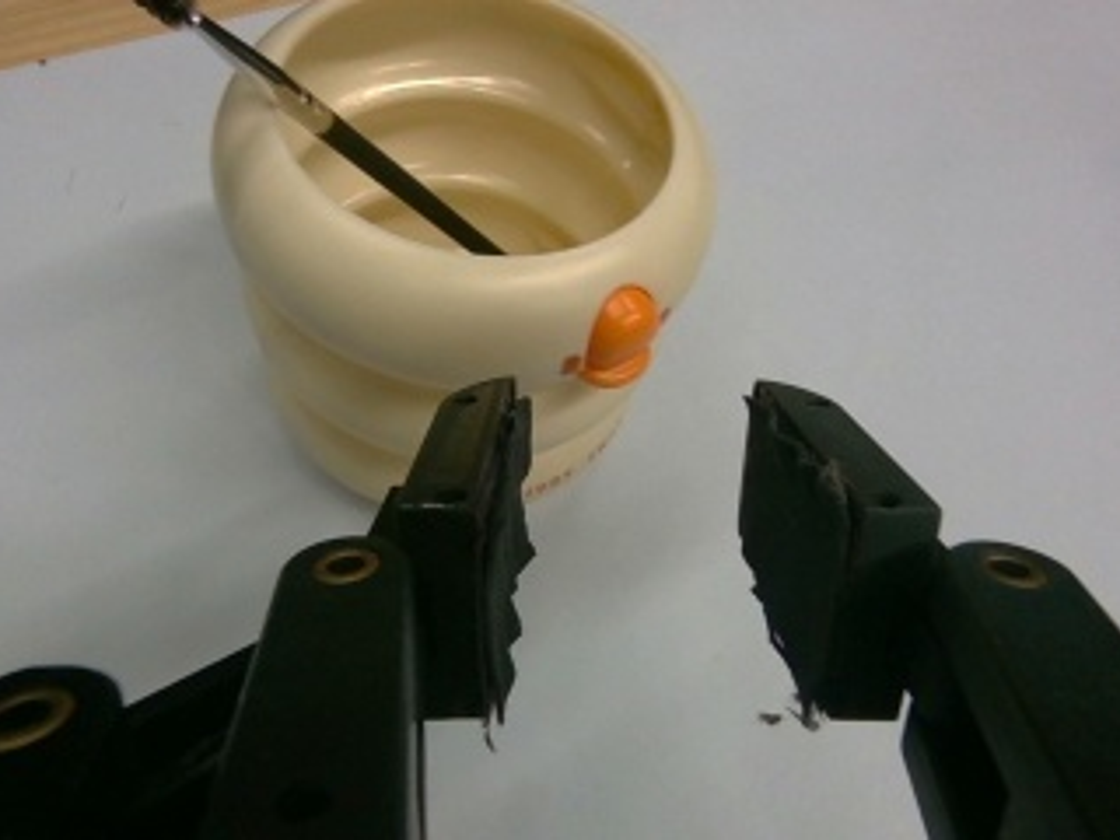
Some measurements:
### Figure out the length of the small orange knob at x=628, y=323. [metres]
~0.020 m.

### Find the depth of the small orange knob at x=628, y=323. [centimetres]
~13.9 cm.

